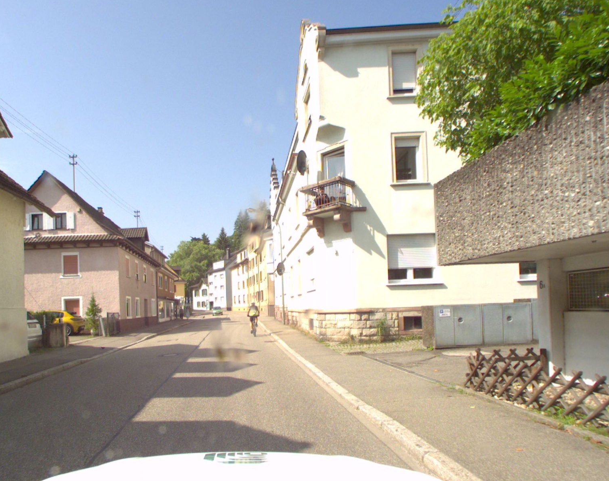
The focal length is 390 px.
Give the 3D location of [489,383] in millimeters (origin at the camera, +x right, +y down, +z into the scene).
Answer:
(2928, 2322, 6728)

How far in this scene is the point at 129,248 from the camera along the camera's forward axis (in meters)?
23.8

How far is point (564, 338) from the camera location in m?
6.70

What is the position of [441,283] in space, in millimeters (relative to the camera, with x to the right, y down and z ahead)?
(4637, 1588, 14863)

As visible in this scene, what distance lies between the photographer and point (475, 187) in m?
5.99

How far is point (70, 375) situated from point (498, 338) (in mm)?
11476

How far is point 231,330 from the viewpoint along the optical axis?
23.3 meters

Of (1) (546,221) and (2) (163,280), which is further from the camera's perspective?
(2) (163,280)

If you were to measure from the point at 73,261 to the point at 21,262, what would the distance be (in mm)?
11091

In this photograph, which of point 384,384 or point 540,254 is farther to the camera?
point 384,384

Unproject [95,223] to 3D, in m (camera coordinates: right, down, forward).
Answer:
(-12.70, -1.15, 22.24)

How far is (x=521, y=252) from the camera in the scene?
5886mm

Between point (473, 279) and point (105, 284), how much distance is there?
18978 millimetres

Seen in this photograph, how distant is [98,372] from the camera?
904 cm

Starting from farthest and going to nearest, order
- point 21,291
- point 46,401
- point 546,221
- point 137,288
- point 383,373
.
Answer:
point 137,288
point 21,291
point 383,373
point 46,401
point 546,221

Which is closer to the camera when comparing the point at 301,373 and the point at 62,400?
the point at 62,400

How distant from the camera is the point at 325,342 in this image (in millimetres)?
14541

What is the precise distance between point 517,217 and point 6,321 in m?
12.8

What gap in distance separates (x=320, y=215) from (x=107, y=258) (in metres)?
14.4

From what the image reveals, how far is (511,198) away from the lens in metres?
5.31

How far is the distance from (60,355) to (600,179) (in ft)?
46.8

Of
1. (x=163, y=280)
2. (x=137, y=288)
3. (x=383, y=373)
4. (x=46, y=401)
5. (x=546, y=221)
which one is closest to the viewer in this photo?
(x=546, y=221)

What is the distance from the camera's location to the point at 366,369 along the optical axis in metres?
8.53
